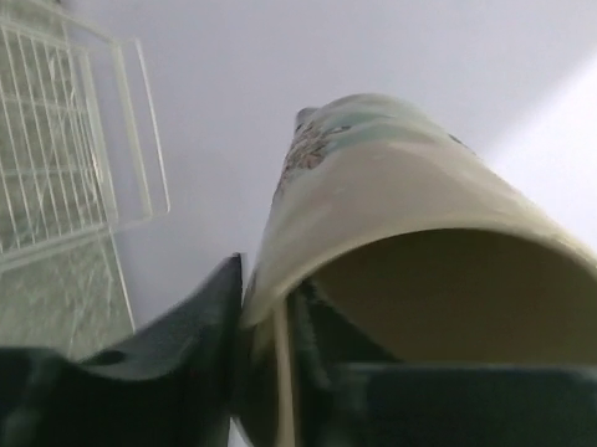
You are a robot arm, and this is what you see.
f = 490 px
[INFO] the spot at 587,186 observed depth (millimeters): 772
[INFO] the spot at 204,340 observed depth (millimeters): 85
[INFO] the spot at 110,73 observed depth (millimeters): 814
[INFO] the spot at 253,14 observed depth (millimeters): 776
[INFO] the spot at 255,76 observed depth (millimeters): 793
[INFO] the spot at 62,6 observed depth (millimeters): 794
